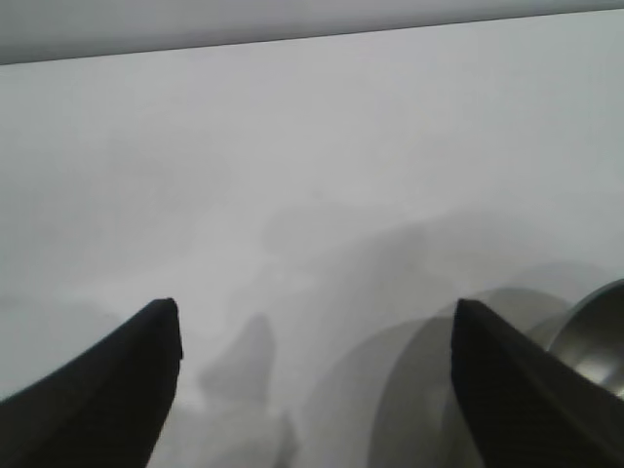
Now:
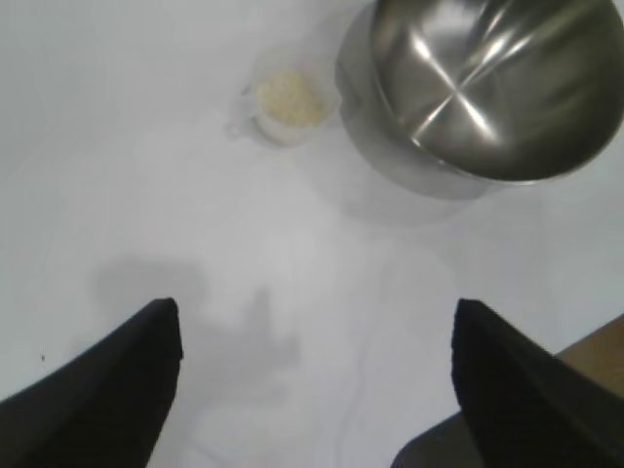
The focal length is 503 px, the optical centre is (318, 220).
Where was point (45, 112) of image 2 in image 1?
out of view
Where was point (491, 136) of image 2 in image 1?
out of view
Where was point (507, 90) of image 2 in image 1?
out of view
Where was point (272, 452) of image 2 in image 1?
out of view
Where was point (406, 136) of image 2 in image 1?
out of view
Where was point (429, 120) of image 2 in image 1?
out of view
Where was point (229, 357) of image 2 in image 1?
out of view
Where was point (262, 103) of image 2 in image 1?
out of view
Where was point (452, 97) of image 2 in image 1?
out of view
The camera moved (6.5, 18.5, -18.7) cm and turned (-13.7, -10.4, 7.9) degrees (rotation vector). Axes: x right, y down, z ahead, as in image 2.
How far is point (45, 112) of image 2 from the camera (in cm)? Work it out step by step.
In image 1: out of view, so can't triangulate
Estimated depth ≈ 39.9 cm
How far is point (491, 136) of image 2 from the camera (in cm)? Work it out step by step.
In image 1: out of view, so can't triangulate
Estimated depth ≈ 44.7 cm
